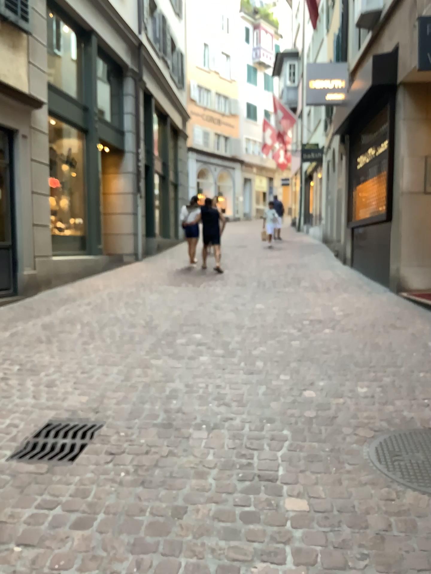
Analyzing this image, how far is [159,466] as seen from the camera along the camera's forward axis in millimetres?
2412

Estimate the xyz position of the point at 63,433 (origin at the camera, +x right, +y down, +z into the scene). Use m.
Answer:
(-0.88, 0.88, 2.83)

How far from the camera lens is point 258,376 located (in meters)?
3.64

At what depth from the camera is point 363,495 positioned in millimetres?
2129

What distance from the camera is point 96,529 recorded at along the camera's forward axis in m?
1.96

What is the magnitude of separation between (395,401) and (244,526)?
1600 mm

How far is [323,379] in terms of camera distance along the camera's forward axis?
140 inches

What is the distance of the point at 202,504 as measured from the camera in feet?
6.88

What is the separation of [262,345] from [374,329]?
123 cm

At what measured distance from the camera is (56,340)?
15.1 feet

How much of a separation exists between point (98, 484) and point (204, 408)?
959 mm

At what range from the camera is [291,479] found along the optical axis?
2.26m

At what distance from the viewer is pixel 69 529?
196cm

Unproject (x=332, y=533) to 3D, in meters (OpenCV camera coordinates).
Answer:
(0.46, 0.99, 1.90)

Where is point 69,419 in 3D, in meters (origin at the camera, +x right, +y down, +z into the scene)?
(-0.89, 0.86, 3.00)

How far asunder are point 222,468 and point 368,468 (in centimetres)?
70

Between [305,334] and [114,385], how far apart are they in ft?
6.75
